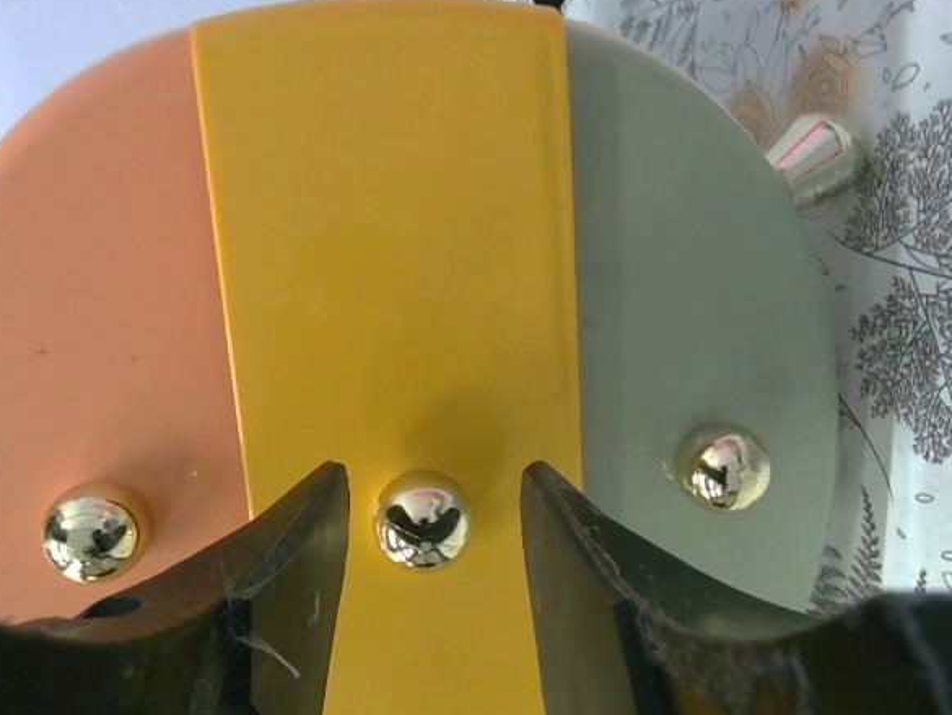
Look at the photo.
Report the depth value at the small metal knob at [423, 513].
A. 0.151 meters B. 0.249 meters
A.
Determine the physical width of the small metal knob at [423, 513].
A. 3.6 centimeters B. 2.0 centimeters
B.
